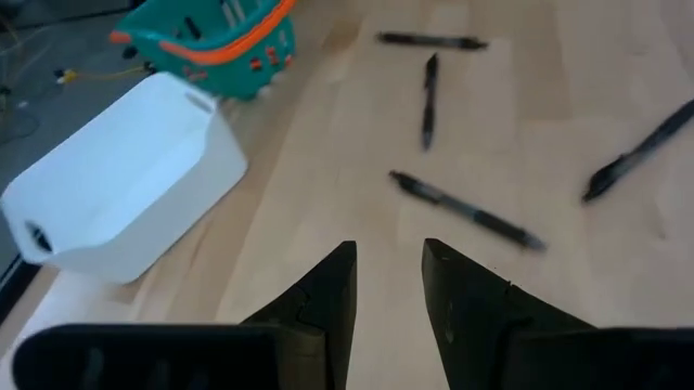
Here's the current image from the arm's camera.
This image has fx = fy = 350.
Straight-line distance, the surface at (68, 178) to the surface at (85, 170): 1.6 centimetres.
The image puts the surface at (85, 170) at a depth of 37.6 centimetres.
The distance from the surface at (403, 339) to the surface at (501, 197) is 13.9 centimetres.
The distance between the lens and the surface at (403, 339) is 24.8 centimetres.
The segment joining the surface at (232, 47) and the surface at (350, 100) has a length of 13.9 centimetres.
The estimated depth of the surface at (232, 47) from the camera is 37.3 centimetres.
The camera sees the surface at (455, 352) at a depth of 7.5 centimetres.
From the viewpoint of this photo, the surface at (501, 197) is 28.8 centimetres away.
